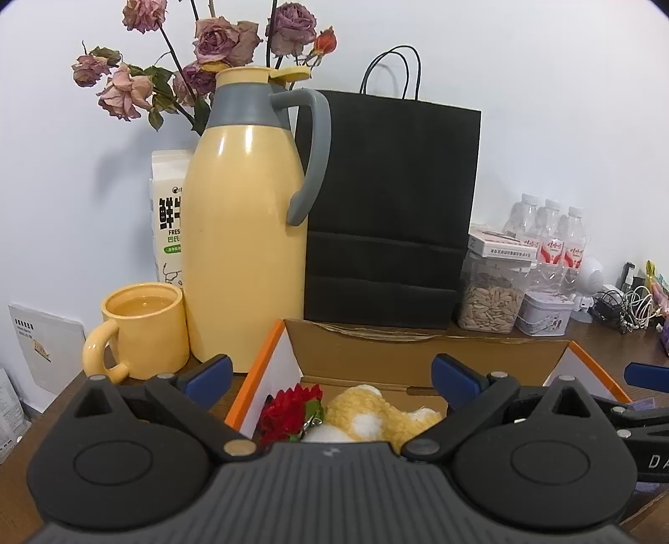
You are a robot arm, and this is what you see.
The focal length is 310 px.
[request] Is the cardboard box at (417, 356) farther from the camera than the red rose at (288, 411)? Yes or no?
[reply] Yes
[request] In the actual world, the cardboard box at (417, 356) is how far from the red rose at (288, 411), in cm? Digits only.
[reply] 15.6
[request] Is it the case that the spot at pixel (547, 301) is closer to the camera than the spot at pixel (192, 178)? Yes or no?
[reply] No
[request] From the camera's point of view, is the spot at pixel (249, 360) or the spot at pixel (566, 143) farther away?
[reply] spot at pixel (566, 143)
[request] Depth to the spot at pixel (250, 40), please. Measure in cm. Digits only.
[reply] 26.8
